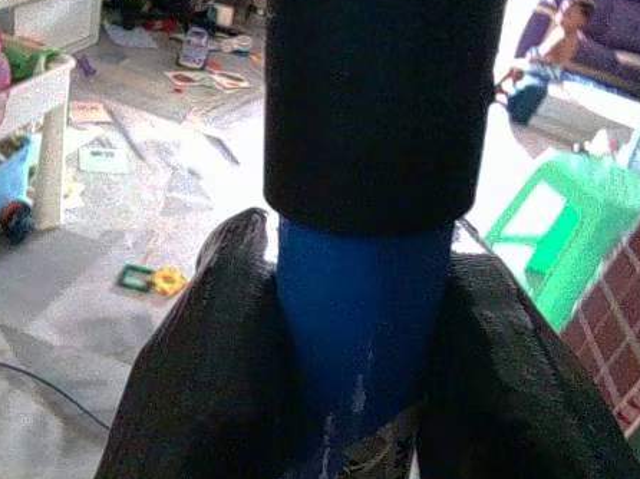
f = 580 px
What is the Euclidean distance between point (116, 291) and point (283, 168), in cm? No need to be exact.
117 cm
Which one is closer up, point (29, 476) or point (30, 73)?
point (29, 476)
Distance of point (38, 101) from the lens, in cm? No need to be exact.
102 cm
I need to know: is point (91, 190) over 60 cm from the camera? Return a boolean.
true
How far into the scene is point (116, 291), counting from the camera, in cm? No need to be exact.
115 cm
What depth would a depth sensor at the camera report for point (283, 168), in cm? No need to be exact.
6 cm
